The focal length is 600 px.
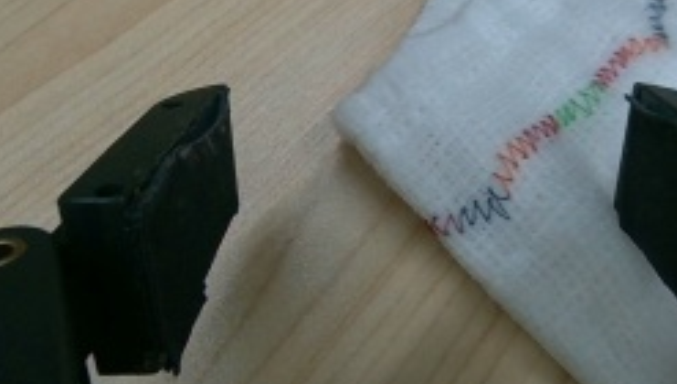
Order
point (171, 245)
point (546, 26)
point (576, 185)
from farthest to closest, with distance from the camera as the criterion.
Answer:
point (546, 26), point (576, 185), point (171, 245)

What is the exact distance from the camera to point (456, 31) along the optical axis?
0.117m

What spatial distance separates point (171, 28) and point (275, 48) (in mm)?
24

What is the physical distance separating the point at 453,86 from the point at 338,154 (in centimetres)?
2.8

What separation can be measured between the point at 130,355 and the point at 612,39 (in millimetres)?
106

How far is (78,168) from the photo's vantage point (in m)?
0.124

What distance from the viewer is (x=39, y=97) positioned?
0.129 meters

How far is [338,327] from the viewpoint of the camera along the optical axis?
0.111 meters

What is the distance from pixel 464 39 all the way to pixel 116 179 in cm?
7.3

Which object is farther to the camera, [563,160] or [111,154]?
[563,160]

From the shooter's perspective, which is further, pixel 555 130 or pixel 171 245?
pixel 555 130

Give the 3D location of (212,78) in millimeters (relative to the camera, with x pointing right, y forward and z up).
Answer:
(-27, 130, 25)

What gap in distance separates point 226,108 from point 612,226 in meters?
0.067

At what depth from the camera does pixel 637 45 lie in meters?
0.117

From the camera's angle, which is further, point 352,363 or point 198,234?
point 352,363

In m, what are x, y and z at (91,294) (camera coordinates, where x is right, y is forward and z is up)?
(-0.028, 0.073, -0.012)

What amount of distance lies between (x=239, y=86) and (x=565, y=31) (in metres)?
0.071

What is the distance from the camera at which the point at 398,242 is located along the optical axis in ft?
0.382

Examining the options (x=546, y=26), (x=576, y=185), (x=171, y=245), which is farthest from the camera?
(x=546, y=26)

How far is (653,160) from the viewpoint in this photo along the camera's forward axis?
83 mm

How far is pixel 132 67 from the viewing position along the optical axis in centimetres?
13.2

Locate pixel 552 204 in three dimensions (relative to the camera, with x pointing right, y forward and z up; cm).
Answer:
(3.8, 10.3, -0.2)

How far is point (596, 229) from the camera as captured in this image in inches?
3.91
